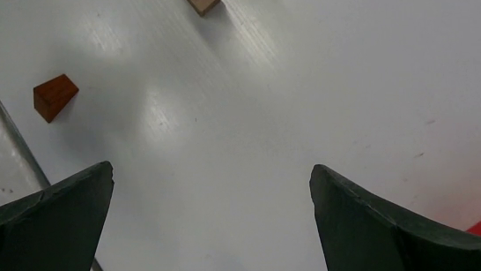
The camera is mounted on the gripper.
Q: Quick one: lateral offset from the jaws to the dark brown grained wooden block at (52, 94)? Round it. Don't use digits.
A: Left by twenty centimetres.
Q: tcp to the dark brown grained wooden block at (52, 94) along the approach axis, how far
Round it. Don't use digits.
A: Twenty centimetres.
